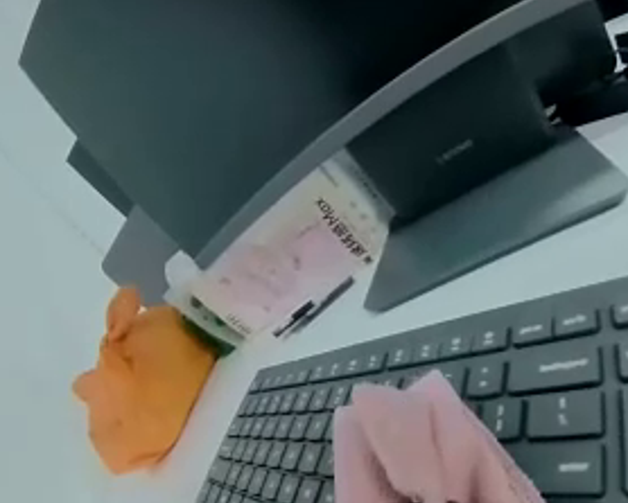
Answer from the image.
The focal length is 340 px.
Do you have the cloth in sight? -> Yes.
